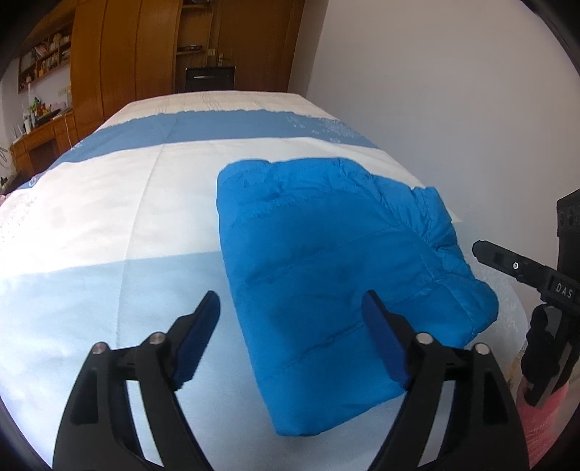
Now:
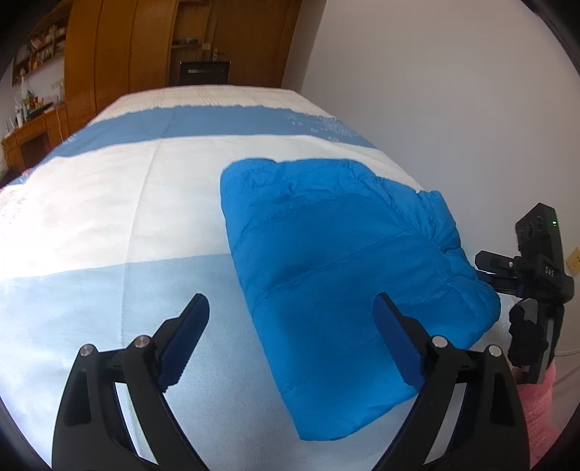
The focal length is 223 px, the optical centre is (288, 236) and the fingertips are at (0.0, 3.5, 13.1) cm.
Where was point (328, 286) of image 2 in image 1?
[307, 279]
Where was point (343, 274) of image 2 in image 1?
[324, 267]
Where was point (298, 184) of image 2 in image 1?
[288, 183]
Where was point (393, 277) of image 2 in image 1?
[377, 272]
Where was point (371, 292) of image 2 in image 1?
[354, 287]
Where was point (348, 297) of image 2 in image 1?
[326, 291]
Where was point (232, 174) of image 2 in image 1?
[227, 175]
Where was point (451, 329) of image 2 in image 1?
[440, 327]
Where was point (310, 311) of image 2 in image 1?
[287, 302]
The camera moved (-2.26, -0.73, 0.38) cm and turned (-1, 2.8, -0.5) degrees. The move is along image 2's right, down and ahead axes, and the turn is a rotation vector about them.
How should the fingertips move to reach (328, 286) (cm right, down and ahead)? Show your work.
In image 1: (307, 279)
Lens distortion: small
Without the rotation = (307, 279) rotated by (1, -2.8, 0.5) degrees = (296, 275)
Disparity in x = 296 - 328 = -32 px
Pixels from centre = 296 - 288 = 8 px
Depth = (focal length * move right - pixels from centre * move ahead) / disparity = (223 * (-2.26) - 8 * 0.38) / (-32) = (-503.98 - 3.04) / (-32) = -507.02 / (-32) = 15.8 cm
Right of the camera = (x - centre x) * depth / focal length = (328 - 288) * 15.8 / 223 = 2.8 cm
Down from the camera = (y - centre y) * depth / focal length = (286 - 236) * 15.8 / 223 = 3.5 cm
Offset = (right, down, depth) - fingertips = (2.8, 3.5, 15.8) - (0.0, 3.5, 13.1) = (2.8, 0.0, 2.7) cm
Would closing now pinch that exact spot? no
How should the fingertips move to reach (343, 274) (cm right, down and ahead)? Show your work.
In image 1: (324, 267)
Lens distortion: small
Without the rotation = (324, 267) rotated by (1, -2.8, 0.5) degrees = (313, 263)
Disparity in x = 313 - 343 = -30 px
Pixels from centre = 313 - 288 = 25 px
Depth = (focal length * move right - pixels from centre * move ahead) / disparity = (223 * (-2.26) - 25 * 0.38) / (-30) = (-503.98 - 9.5) / (-30) = -513.48 / (-30) = 17.1 cm
Right of the camera = (x - centre x) * depth / focal length = (343 - 288) * 17.1 / 223 = 4.2 cm
Down from the camera = (y - centre y) * depth / focal length = (274 - 236) * 17.1 / 223 = 2.9 cm
Offset = (right, down, depth) - fingertips = (4.2, 2.9, 17.1) - (0.0, 3.5, 13.1) = (4.2, -0.6, 4.0) cm
Would closing now pinch that exact spot? no
